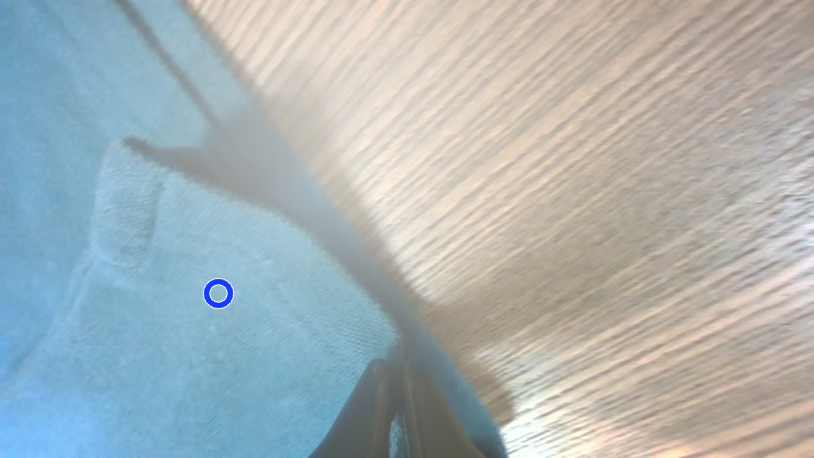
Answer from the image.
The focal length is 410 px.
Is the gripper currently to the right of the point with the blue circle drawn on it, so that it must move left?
yep
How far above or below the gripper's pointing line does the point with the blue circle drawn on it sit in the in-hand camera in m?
up: 0.007 metres
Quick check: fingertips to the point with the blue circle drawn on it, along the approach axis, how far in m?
0.024 metres
